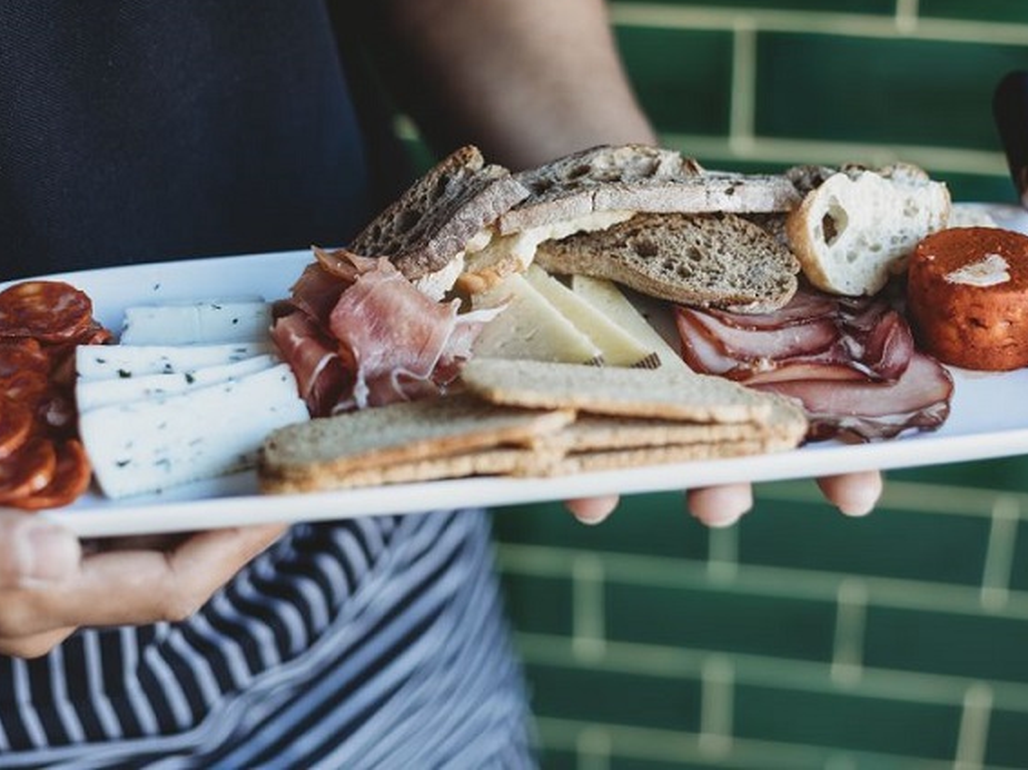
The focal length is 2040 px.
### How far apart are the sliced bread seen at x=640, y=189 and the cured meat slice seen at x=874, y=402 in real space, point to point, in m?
Roughly 0.115 metres in a straight line.

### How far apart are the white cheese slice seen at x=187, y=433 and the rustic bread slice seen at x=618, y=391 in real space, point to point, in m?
Roughly 0.133 metres in a straight line.

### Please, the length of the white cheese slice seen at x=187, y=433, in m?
My estimate is 0.067 metres.

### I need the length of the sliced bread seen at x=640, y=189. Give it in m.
I'd guess 0.103 metres.

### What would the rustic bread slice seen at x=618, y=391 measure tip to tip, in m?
Estimated 0.103 metres.

